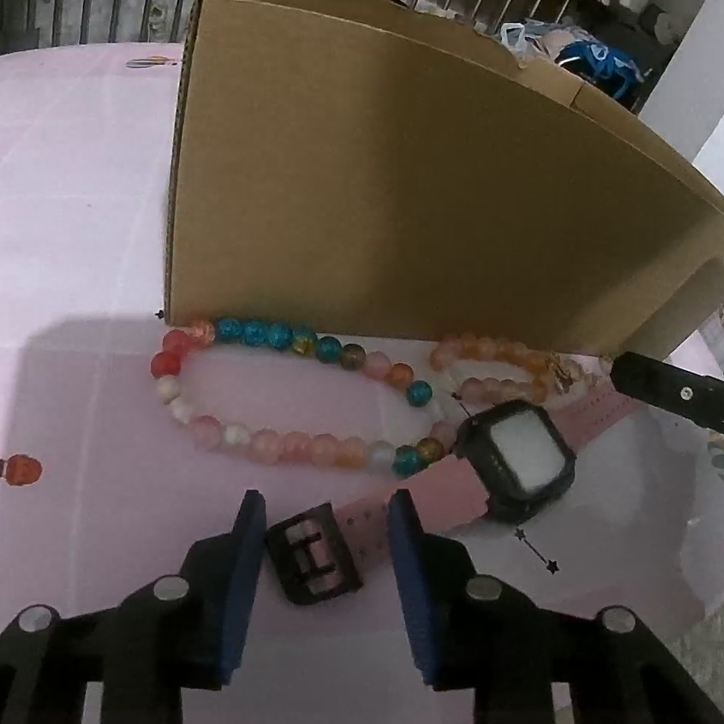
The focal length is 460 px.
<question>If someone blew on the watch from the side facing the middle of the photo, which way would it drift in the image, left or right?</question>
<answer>right</answer>
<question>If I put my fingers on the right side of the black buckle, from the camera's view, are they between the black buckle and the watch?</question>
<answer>yes</answer>
